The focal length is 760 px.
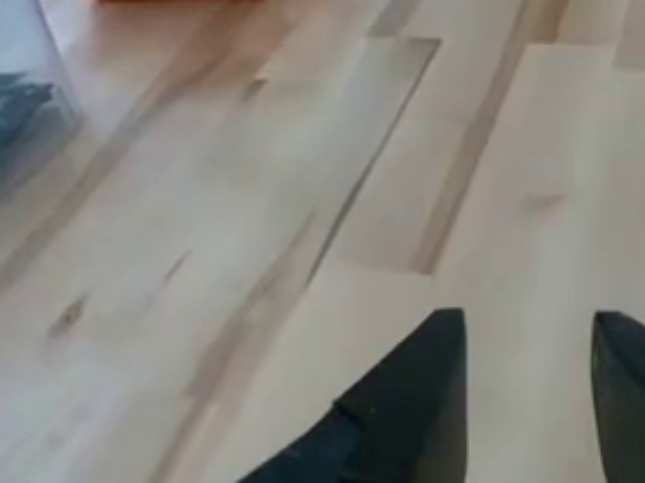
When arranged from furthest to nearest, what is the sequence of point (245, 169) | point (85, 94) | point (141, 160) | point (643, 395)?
point (85, 94), point (141, 160), point (245, 169), point (643, 395)

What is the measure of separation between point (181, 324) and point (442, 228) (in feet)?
0.323

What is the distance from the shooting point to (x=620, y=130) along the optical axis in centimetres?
29.5

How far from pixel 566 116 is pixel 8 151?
0.247 meters

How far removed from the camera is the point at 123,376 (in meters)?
0.270

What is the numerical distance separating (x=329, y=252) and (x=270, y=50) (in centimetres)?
16.1

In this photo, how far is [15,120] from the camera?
370 mm

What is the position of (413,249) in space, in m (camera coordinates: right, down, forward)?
(0.034, 0.003, 0.277)

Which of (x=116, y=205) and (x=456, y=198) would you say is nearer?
(x=456, y=198)

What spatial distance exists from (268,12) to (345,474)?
40.4 cm

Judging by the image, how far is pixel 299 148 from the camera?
338mm

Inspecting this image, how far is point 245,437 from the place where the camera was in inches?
9.43

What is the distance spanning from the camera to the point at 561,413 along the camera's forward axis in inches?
8.46

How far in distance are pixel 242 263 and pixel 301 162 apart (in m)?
0.059

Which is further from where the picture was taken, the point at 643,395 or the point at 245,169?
the point at 245,169

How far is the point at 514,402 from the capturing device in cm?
22.2

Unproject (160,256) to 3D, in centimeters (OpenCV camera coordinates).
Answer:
(-6.1, 0.5, 31.0)

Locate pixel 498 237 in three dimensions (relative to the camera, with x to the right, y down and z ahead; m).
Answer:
(0.064, -0.001, 0.270)

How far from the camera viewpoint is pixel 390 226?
0.290 m

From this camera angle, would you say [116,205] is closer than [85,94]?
Yes

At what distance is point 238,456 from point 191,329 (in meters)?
0.057

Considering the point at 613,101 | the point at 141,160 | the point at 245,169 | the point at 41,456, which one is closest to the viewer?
the point at 41,456

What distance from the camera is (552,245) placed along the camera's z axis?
10.30 inches
